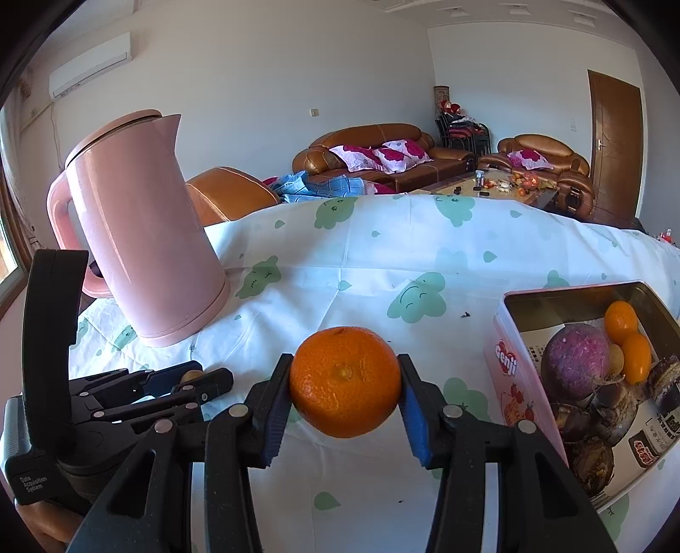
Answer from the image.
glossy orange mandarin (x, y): <345, 380>
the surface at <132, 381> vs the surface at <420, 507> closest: The surface at <420, 507>.
